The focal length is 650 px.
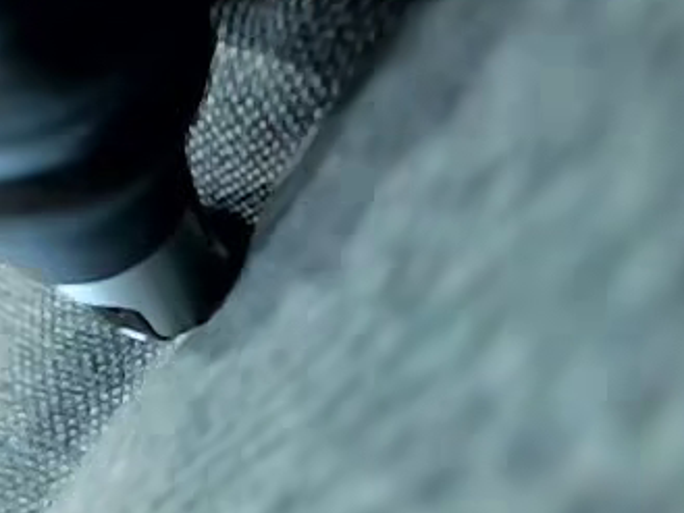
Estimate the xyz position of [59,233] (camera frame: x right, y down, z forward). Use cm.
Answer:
(-3.2, -0.3, 7.1)

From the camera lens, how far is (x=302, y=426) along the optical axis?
6.9 cm

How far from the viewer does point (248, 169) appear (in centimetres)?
10.0

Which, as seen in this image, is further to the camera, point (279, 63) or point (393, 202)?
point (279, 63)

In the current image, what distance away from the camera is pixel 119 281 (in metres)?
0.083

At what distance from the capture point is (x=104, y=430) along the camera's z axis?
0.105 metres

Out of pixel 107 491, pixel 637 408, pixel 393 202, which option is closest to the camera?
pixel 637 408

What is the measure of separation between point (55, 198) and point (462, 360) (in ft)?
0.145

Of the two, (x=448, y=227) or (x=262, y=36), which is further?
(x=262, y=36)

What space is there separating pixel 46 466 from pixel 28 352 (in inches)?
0.82

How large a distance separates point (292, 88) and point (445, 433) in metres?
0.059

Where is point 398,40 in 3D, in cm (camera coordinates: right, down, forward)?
(0.6, -2.4, 7.7)

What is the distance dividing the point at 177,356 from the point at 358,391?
3.9 centimetres

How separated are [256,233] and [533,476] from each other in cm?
5.2

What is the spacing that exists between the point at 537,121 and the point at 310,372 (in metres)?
0.033

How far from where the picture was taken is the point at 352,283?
2.79 inches

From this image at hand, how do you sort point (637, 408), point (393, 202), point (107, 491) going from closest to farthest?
point (637, 408) → point (393, 202) → point (107, 491)

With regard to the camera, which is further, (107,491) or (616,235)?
(107,491)

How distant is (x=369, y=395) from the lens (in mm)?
65

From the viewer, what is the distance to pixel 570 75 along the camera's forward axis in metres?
0.059

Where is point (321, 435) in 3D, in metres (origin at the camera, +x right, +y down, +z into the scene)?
(-0.002, 0.018, 0.067)

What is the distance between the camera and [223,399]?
81 millimetres

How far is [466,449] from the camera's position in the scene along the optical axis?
0.057 metres
